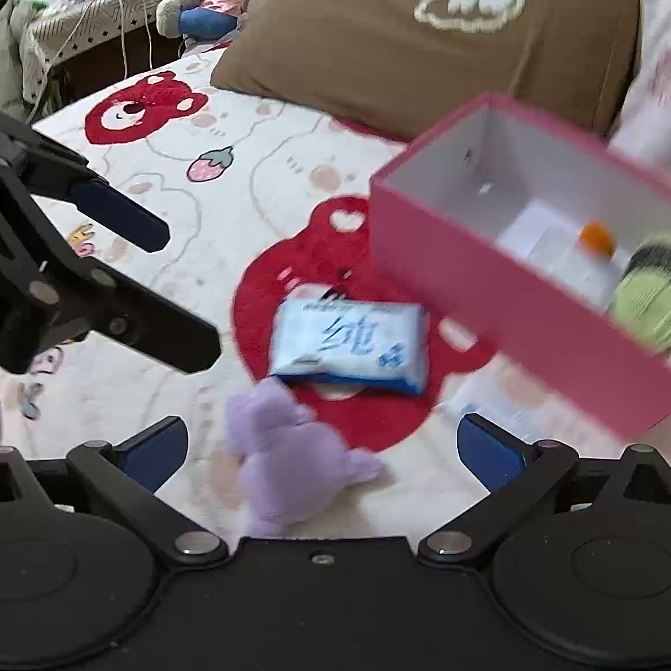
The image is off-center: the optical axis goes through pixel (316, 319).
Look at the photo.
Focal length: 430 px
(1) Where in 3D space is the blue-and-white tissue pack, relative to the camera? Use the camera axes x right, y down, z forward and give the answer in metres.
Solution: (0.039, 0.015, 0.327)
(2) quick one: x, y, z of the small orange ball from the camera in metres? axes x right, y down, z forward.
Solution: (0.262, -0.083, 0.343)
